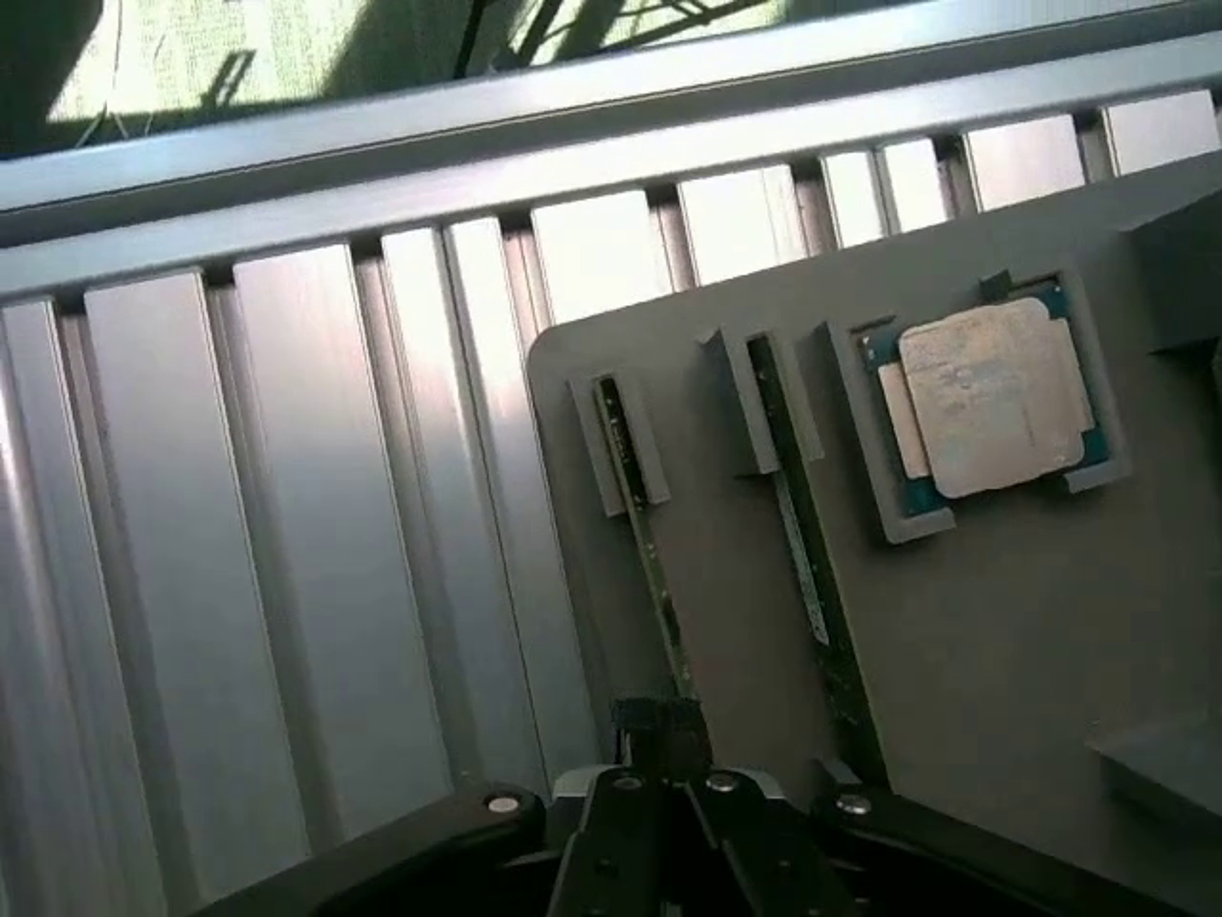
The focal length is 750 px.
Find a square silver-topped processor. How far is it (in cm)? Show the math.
Position in the image: (990, 371)
Edges: (974, 308), (1021, 479)
Size in pixels = √((1021 − 974)² + (479 − 308)²) = 177 px
True size ≈ 4.3 cm
Depth = focal length × true size ÷ size in pixels = 750 × 4.3 ÷ 177 = 18.2 cm
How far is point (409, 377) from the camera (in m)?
0.198
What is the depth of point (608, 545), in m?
0.191
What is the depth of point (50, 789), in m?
0.193
